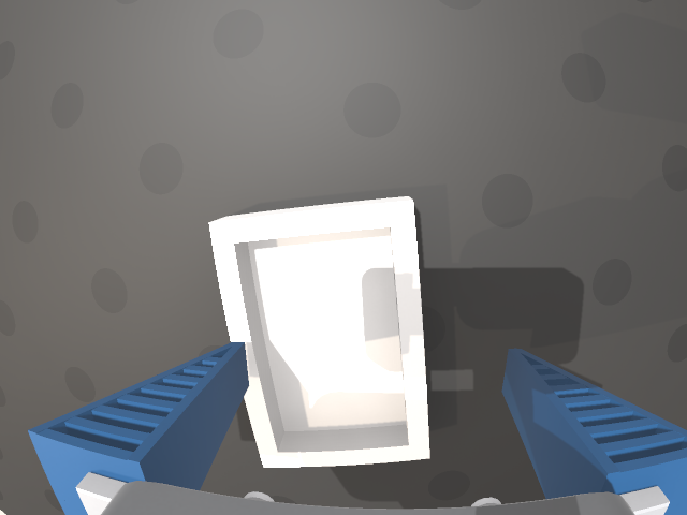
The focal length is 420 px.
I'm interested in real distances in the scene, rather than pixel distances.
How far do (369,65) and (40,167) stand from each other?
5.46 inches

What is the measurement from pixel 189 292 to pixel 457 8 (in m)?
0.14

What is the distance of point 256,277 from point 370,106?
6.8cm

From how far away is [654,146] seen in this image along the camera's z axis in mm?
123

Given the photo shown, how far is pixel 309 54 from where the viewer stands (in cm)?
12.7

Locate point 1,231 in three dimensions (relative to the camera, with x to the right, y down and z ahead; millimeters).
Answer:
(-159, -12, 149)

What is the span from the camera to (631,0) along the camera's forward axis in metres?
0.11

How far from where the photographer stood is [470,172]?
0.13 metres

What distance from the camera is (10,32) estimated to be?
0.13 metres

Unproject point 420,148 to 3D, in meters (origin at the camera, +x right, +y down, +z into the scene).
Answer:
(0.025, -0.035, 0.131)

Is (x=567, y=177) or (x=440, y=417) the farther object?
(x=440, y=417)

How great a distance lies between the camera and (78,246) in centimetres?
14.7

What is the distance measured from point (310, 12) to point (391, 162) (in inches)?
2.31

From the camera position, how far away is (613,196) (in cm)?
12.9

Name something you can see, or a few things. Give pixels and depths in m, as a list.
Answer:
- tray [329,330]: 0.143 m

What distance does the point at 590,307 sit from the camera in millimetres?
138
